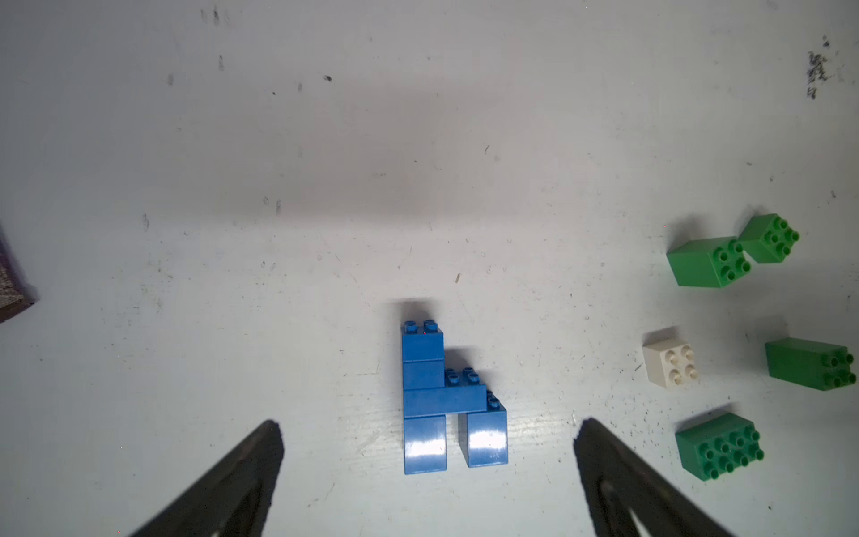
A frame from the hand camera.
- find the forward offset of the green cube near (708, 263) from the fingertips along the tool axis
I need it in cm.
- 16.4 centimetres
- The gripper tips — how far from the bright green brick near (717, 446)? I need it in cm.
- 32.6 centimetres
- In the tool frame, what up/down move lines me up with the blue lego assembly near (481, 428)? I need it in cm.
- down 12.0 centimetres
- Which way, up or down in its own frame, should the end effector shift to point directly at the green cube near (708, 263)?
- down
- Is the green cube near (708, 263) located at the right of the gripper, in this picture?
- yep
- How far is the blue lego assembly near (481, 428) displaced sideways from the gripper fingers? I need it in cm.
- right 4.1 centimetres
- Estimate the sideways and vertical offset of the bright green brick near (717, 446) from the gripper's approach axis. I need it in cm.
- right 25.7 centimetres, down 16.9 centimetres
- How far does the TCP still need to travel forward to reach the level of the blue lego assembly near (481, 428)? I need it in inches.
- 3.5 inches
